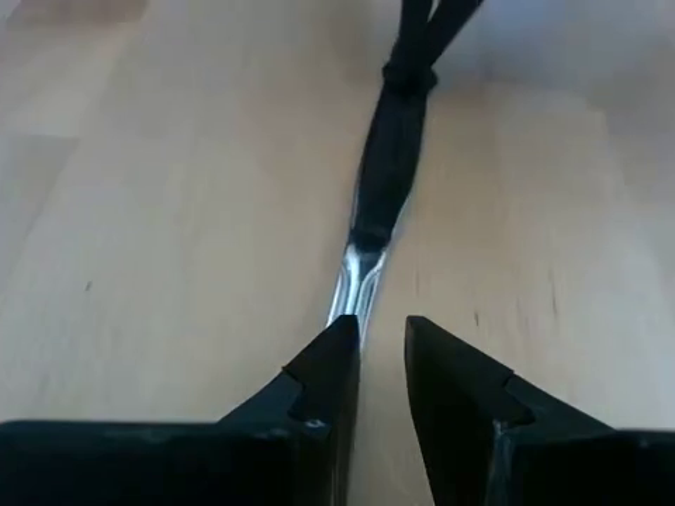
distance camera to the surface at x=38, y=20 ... 17.2 cm
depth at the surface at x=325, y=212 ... 13.8 cm
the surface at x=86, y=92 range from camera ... 15.5 cm
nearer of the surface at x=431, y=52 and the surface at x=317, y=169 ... the surface at x=317, y=169
